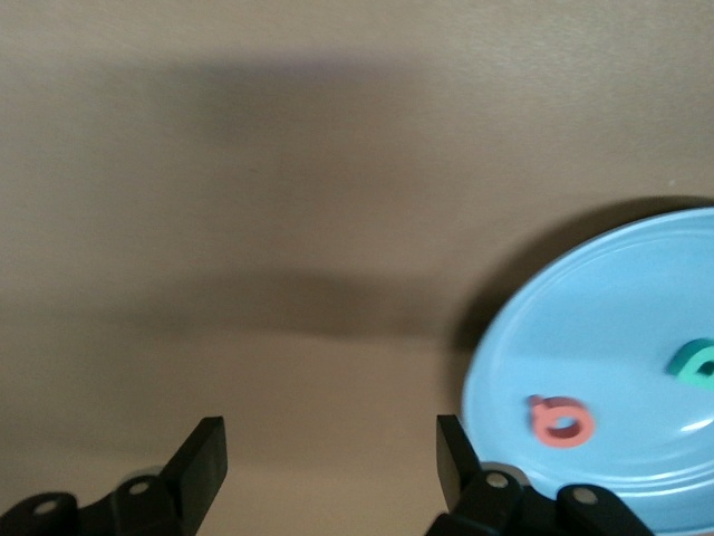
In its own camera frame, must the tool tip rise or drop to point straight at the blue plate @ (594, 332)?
Up
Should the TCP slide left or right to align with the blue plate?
Right
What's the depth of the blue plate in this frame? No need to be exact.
22 centimeters
